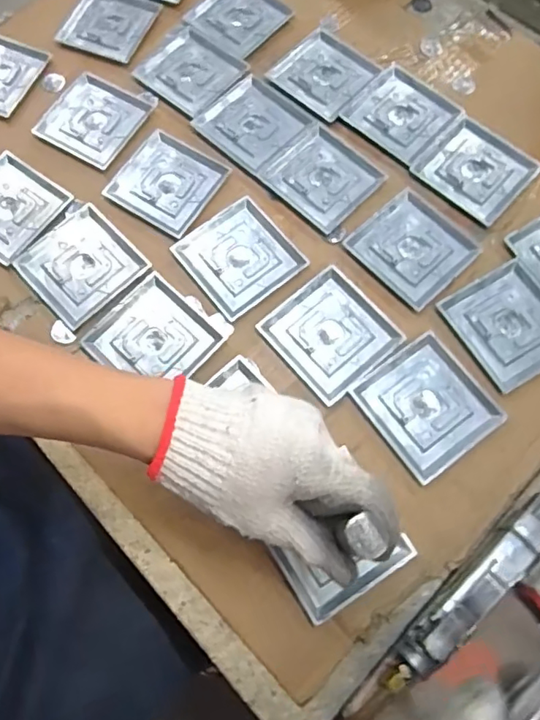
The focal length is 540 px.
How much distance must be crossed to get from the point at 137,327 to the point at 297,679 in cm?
28.3

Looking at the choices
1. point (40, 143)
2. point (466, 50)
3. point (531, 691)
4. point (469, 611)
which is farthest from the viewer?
point (466, 50)

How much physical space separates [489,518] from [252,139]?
0.387m

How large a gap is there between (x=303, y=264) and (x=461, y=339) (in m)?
0.147

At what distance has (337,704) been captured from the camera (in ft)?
1.301

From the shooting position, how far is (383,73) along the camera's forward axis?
545 mm

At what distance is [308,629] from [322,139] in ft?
1.376

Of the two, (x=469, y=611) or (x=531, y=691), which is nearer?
(x=531, y=691)

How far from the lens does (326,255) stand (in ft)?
1.596

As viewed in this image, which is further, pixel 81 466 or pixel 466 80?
pixel 466 80

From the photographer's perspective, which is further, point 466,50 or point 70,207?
point 466,50

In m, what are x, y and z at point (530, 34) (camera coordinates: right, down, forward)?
(0.277, -0.349, 0.575)

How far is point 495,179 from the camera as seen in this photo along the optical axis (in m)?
0.520

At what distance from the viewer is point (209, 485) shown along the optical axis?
0.324m

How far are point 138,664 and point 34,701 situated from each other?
89 mm

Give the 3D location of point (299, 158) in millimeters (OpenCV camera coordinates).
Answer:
(27, -197, 512)

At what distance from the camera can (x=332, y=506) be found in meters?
0.325

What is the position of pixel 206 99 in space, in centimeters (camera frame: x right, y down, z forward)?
(-6.5, -26.7, 52.6)

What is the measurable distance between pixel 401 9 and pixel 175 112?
10.99 inches

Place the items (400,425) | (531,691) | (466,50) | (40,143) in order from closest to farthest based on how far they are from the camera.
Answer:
(531,691) < (400,425) < (40,143) < (466,50)

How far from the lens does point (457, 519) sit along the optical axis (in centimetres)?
43.6

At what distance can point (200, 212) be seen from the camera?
488 mm

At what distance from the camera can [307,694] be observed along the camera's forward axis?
396mm
